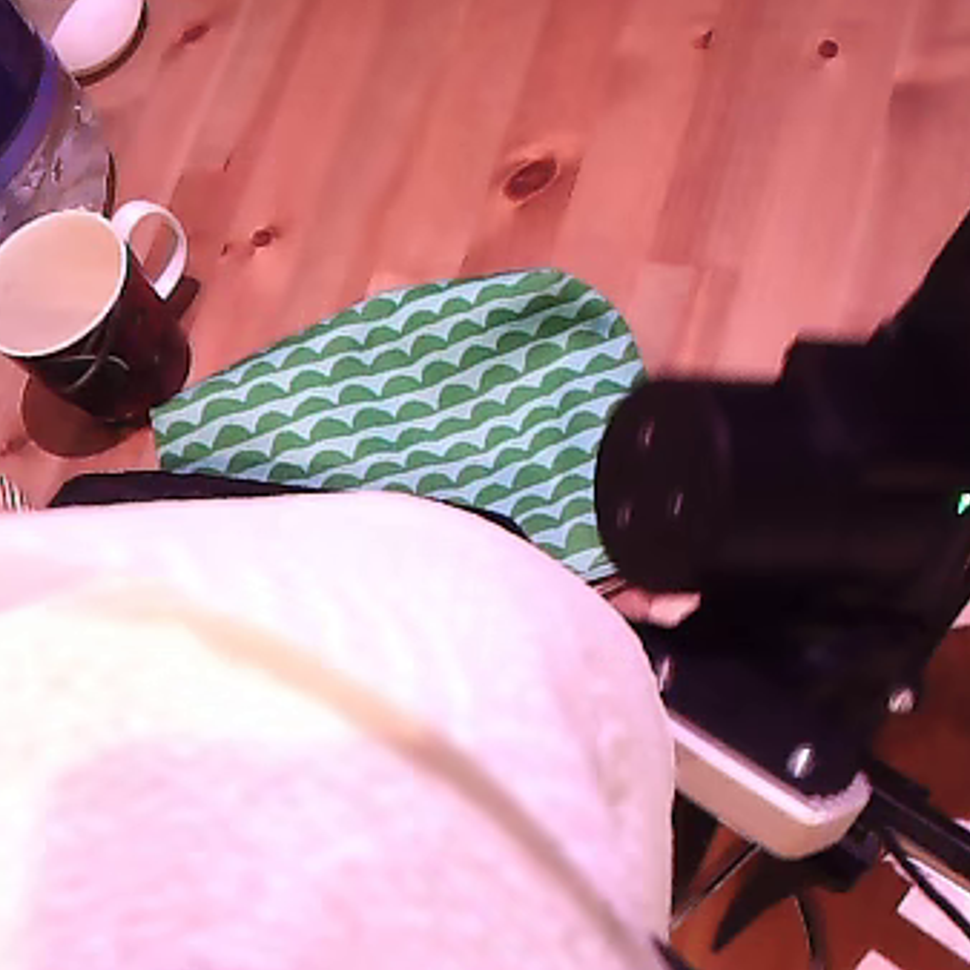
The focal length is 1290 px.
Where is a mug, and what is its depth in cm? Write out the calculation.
Pixel: (64, 299)
Edge pixels: (78, 212), (83, 410)
Apparent size = √((83 − 78)² + (410 − 212)²) = 198 px
Physical size ≈ 9.4 cm
Depth = focal length × physical size ÷ apparent size = 1290 × 9.4 ÷ 198 = 61.2 cm
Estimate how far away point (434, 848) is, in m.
0.09
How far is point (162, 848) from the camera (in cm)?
9.4
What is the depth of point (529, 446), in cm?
57.9
